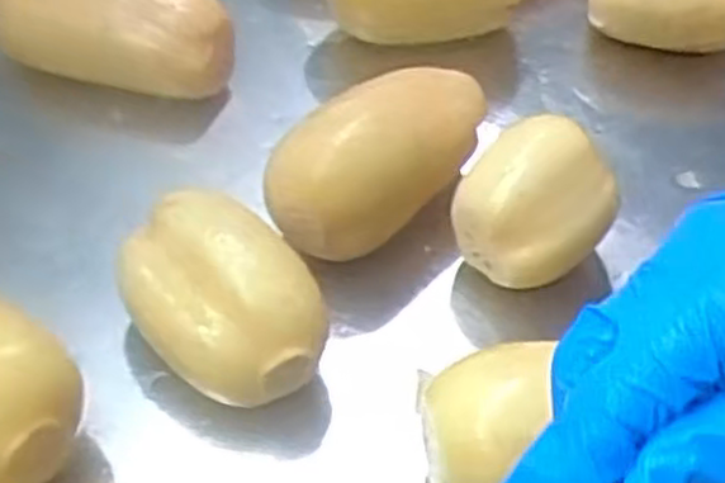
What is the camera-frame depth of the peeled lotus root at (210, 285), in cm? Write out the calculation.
Edge pixels: (146, 220), (307, 383)
Physical size across the line of sight ≈ 10.5 cm
Size in the image = √((307 - 146)² + (383 - 220)²) = 229 px
Focal length ≈ 1000 px
Depth = focal length × physical size / size in the image = 1000 × 10.5 / 229 = 45.9 cm
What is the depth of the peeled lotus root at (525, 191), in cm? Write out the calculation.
Edge pixels: (587, 134), (470, 266)
Physical size across the line of sight ≈ 8.8 cm
Size in the image = √((587 - 470)² + (266 - 134)²) = 176 px
Depth = focal length × physical size / size in the image = 1000 × 8.8 / 176 = 50.0 cm
